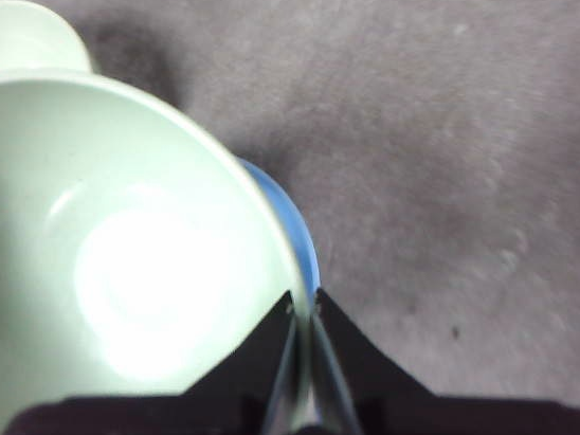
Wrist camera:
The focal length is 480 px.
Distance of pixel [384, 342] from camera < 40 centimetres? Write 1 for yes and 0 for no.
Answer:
1
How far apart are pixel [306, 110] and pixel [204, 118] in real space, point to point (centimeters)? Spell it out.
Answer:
six centimetres
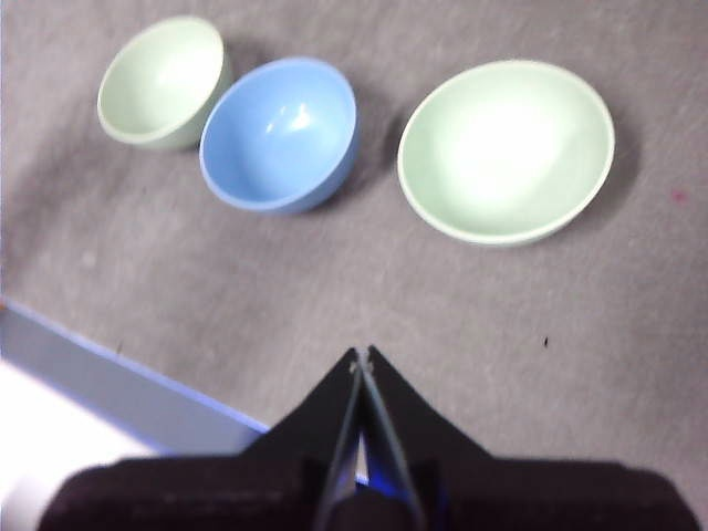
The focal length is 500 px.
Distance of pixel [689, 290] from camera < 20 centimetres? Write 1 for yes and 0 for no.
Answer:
0
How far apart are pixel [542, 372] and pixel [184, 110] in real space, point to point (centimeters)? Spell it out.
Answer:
forty-two centimetres
